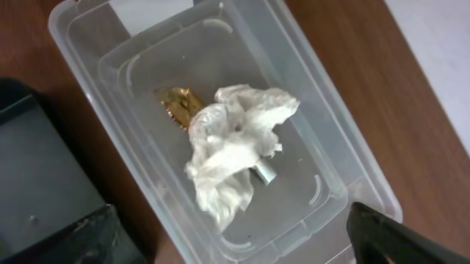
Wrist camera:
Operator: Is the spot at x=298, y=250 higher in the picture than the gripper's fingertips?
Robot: no
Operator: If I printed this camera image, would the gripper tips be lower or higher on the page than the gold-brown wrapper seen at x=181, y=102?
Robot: lower
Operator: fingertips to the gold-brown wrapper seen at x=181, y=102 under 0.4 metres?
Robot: yes
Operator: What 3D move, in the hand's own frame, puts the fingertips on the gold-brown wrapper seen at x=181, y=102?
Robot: 0.067 metres left, then 0.024 metres down, then 0.210 metres forward
